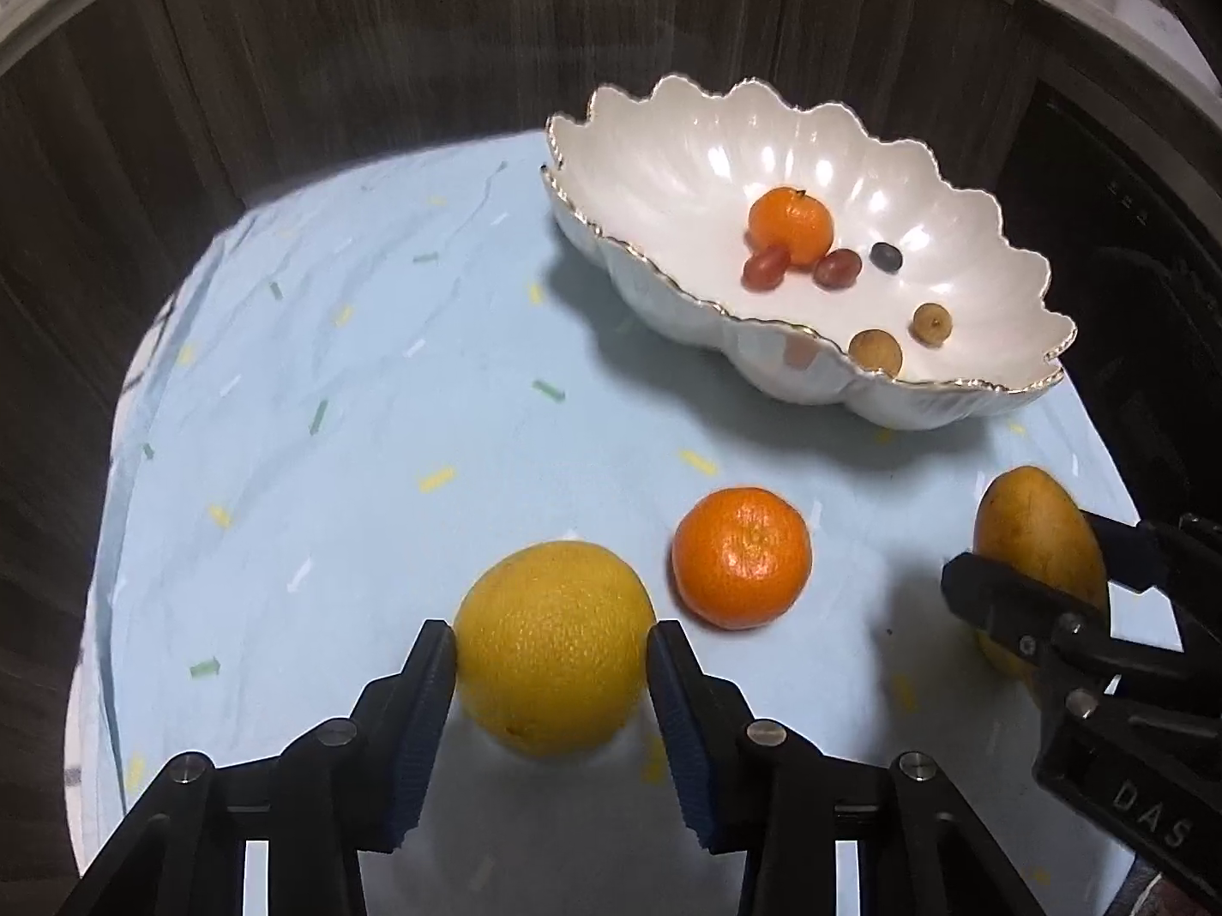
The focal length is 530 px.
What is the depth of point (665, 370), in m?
0.217
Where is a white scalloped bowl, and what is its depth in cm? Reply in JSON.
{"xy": [653, 186], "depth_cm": 26.4}
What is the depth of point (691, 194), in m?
0.273
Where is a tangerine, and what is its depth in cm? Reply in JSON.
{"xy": [739, 551], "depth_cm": 14.4}
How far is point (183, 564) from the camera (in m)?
0.174
